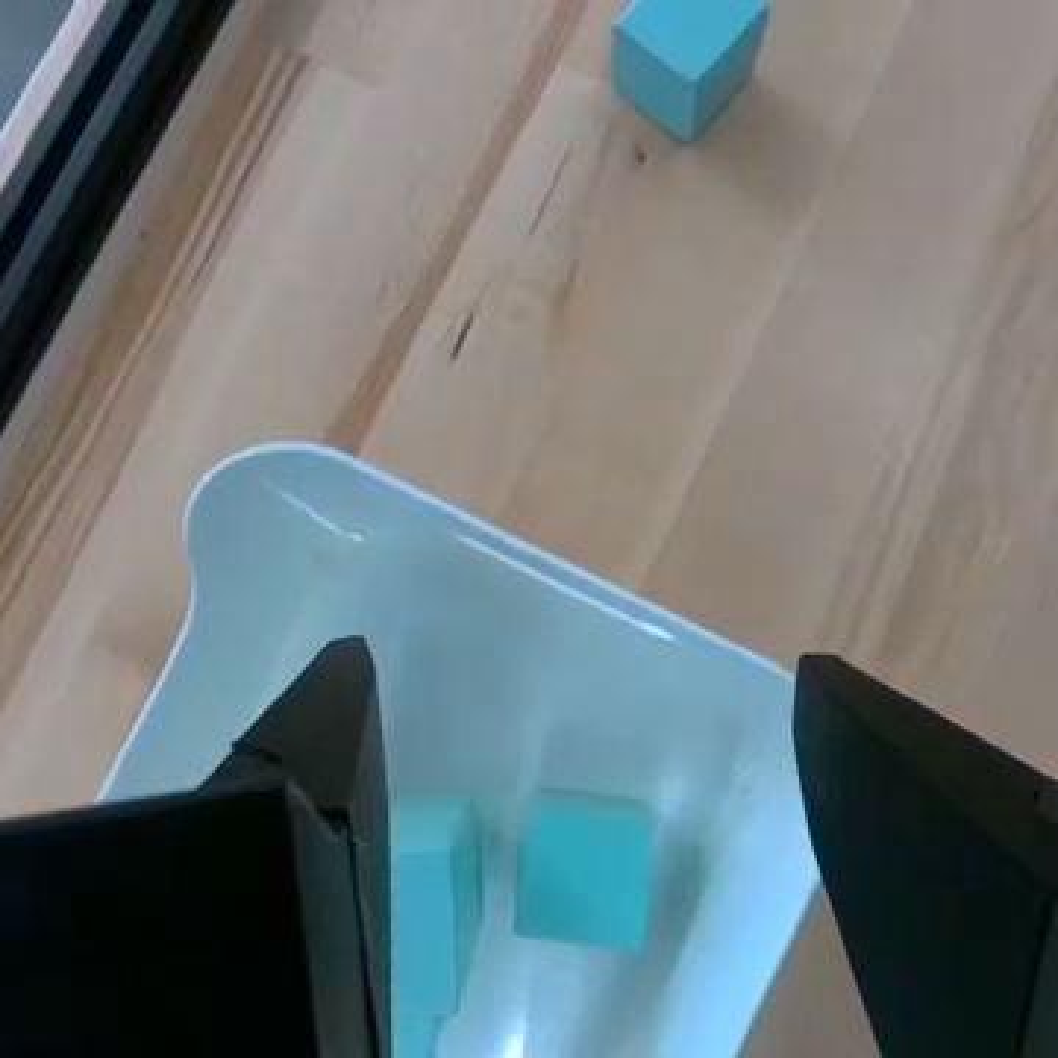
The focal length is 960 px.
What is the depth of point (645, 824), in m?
0.23
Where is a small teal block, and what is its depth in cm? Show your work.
Position in the image: (689, 72)
Edge pixels: (612, 70), (750, 70)
Size in pixels = 750 - 612 = 138 px
Physical size ~ 3.8 cm
Distance from the camera = focal length * physical size / size in pixels = 960 * 3.8 / 138 = 26.4 cm
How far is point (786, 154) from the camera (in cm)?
26.7
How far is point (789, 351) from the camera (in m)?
0.26
